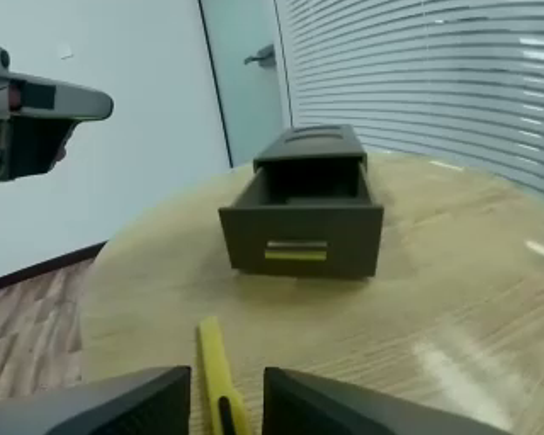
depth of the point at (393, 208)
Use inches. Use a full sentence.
Relative to the camera, the point at (393, 208) sits at a depth of 11.4 inches.
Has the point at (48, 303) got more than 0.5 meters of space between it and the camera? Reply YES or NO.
YES
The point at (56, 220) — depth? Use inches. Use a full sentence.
The z-distance from the camera to the point at (56, 220) is 58.7 inches.
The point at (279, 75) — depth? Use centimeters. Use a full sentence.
The distance from the camera to the point at (279, 75) is 92.5 centimeters.
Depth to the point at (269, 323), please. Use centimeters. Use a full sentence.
The point at (269, 323) is at a depth of 15.3 centimeters.
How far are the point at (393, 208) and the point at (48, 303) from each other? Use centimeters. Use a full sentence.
From the point at (393, 208) to the point at (48, 303) it is 191.0 centimeters.
